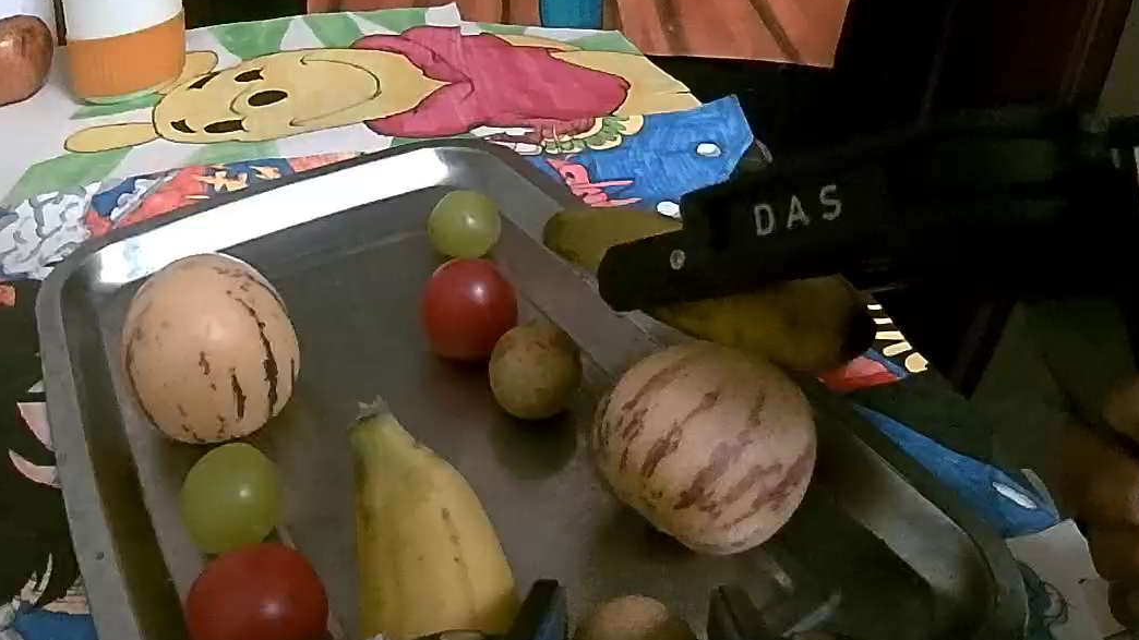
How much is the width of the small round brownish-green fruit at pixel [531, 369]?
About 2.6 cm.
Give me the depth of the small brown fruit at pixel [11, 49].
About 36.7 cm.
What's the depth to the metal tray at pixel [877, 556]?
About 20.9 cm.
